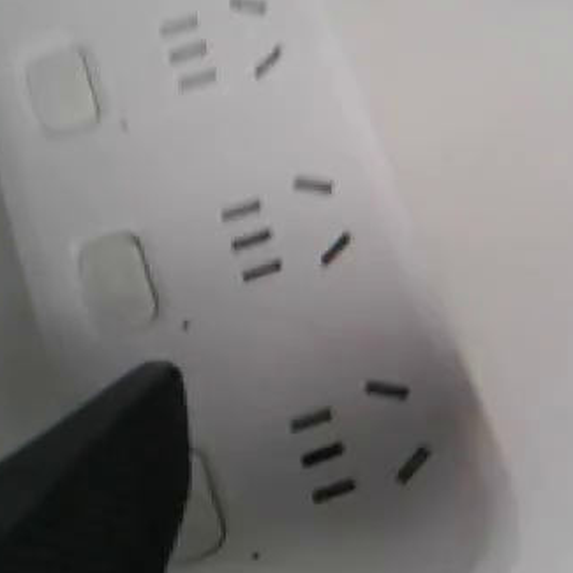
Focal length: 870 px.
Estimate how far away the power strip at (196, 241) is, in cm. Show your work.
Actual size ≈ 6.9 cm
Edges: (30, 291), (390, 183)
Apparent size = √((390 − 30)² + (291 − 183)²) = 376 px
Depth = focal length × actual size ÷ apparent size = 870 × 6.9 ÷ 376 = 16.0 cm
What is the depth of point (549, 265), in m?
0.189
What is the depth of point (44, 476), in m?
0.085
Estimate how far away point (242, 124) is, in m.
0.168
